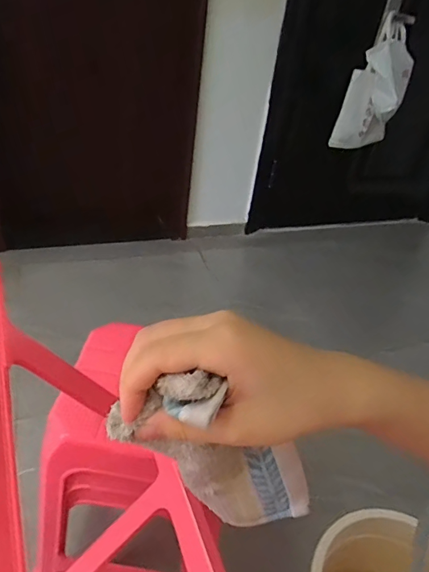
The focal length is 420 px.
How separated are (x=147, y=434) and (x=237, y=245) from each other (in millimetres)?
1875

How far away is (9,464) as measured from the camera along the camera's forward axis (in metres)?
0.25

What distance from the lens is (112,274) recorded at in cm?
178.1

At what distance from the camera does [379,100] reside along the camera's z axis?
163.5cm

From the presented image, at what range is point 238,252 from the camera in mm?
2091

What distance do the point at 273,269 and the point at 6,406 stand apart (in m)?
1.82

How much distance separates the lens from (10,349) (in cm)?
34.1

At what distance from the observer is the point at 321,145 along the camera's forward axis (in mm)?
1891

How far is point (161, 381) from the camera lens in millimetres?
212

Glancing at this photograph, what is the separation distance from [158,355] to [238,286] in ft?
6.47

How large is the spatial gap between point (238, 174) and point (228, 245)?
1.148 feet

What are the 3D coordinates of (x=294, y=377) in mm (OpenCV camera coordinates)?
(42, 48, 221)

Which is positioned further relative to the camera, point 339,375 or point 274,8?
point 274,8

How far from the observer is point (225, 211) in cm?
207.1

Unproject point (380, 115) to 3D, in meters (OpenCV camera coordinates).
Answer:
(0.669, -0.689, 1.713)

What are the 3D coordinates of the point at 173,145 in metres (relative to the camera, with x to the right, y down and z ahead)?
(-0.180, -0.608, 1.823)

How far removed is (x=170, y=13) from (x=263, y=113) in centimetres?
49.4

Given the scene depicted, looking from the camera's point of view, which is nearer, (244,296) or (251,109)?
(251,109)

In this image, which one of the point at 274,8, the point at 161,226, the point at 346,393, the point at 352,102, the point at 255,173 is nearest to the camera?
the point at 346,393

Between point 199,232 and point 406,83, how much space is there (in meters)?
1.06

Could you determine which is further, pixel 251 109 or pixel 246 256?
pixel 246 256

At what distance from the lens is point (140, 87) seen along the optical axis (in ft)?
5.81

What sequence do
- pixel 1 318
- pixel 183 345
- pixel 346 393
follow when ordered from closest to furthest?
pixel 183 345 < pixel 346 393 < pixel 1 318
